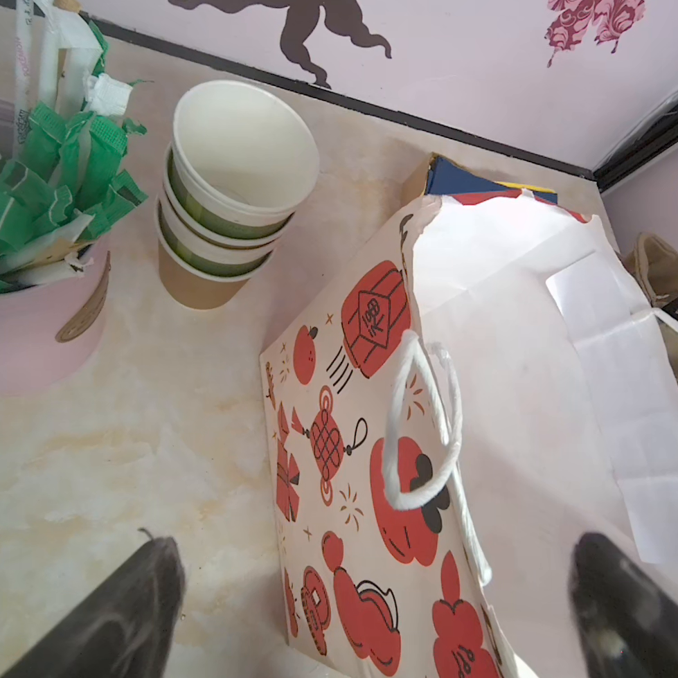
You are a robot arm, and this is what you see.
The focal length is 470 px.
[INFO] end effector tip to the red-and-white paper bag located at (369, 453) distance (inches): 6.1
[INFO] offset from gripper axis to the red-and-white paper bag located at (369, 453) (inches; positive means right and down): 0.1, 3.6
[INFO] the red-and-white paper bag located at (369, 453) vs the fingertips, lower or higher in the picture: higher
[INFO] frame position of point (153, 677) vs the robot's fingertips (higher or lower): lower
